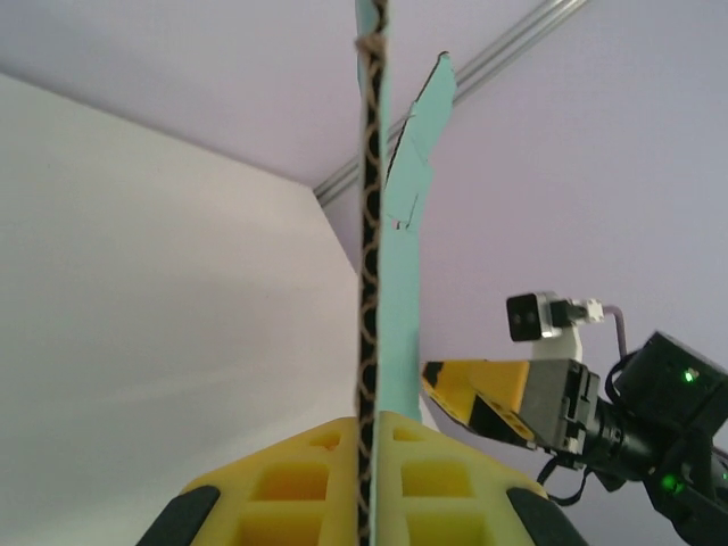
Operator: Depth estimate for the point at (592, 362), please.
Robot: About 703 mm.
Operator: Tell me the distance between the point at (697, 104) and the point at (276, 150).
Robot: About 627 mm.
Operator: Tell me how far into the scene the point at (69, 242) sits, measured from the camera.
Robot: About 374 mm.
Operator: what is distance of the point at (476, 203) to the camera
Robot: About 760 mm.
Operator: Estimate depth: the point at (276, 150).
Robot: About 725 mm.
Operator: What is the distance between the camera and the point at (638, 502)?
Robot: About 675 mm.
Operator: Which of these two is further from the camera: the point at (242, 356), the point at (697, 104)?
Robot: The point at (697, 104).
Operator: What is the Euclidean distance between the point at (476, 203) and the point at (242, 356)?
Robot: About 481 mm.
